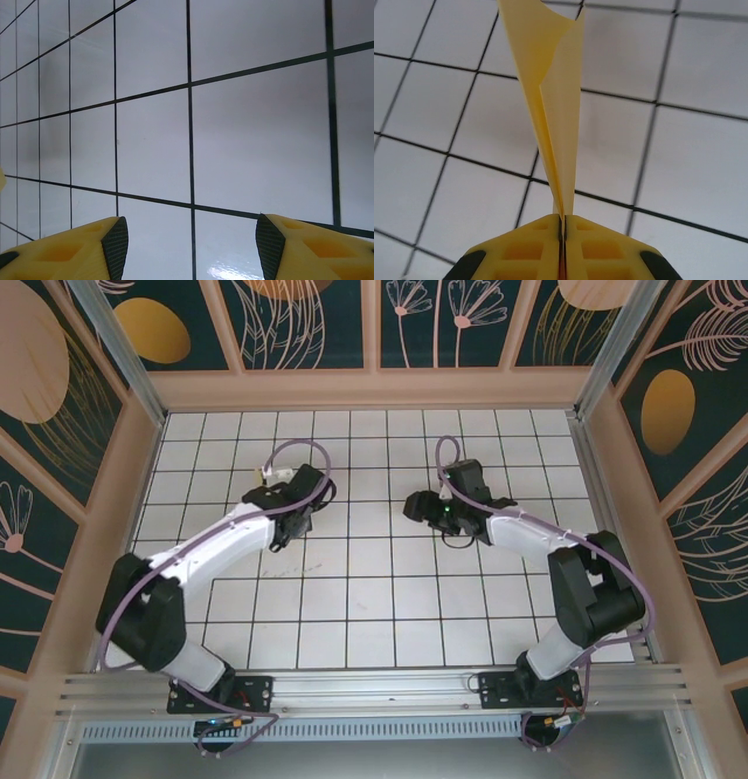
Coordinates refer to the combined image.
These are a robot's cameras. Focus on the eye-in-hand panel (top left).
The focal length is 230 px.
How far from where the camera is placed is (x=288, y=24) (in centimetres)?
14.6

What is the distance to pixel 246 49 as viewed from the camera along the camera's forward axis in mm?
163

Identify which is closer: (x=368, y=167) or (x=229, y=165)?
(x=368, y=167)

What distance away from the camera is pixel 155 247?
21.5cm

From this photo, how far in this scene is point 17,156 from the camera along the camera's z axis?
0.427m

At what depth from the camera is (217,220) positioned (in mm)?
176

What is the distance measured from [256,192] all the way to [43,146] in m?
0.341

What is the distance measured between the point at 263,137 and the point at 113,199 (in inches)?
6.97

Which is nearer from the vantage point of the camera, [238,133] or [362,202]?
[362,202]

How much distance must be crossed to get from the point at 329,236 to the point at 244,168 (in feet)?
0.305

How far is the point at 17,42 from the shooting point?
1.403 feet

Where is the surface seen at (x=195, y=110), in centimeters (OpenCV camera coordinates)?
(0.7, -2.6, 18.8)

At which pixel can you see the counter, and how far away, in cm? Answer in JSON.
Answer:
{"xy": [256, 134], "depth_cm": 15.8}

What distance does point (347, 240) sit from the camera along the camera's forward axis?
0.068 meters

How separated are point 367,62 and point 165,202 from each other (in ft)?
0.569

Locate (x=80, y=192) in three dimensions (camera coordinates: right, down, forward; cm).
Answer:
(-13.6, 6.4, 29.3)

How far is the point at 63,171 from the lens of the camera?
1.051ft

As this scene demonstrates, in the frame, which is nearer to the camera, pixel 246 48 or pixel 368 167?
pixel 368 167
